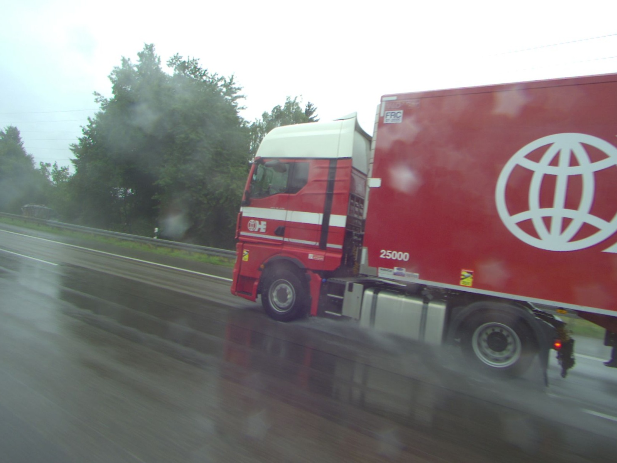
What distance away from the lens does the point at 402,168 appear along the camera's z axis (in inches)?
302

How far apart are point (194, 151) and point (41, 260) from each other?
17.5 meters

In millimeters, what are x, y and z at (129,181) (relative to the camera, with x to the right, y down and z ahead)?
(-14837, -3972, 31256)

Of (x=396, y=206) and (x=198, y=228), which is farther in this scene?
(x=198, y=228)

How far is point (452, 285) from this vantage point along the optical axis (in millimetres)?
5587

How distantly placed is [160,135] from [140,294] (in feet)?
82.8

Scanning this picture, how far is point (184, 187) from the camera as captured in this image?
98.3 ft

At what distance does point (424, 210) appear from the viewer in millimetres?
5932

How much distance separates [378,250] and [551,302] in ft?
7.97

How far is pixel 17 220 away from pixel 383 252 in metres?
32.9

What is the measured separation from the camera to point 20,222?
91.0ft

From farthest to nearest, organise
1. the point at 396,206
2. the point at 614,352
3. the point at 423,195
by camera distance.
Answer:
the point at 396,206 > the point at 423,195 > the point at 614,352

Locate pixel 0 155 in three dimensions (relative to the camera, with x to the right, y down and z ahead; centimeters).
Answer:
(-4024, -955, 4884)

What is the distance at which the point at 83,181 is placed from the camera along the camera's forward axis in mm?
39021

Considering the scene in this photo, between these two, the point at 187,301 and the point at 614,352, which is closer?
the point at 614,352

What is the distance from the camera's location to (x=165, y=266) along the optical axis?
13985 millimetres

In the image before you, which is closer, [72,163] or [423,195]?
[423,195]

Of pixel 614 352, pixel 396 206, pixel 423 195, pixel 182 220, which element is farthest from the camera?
pixel 182 220

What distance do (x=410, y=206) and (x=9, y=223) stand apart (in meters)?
32.4

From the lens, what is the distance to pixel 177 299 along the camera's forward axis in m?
7.70

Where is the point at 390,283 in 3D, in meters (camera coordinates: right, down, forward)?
(1.58, 0.96, 7.31)

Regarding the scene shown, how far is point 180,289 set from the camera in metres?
9.02

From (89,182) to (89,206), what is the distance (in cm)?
265
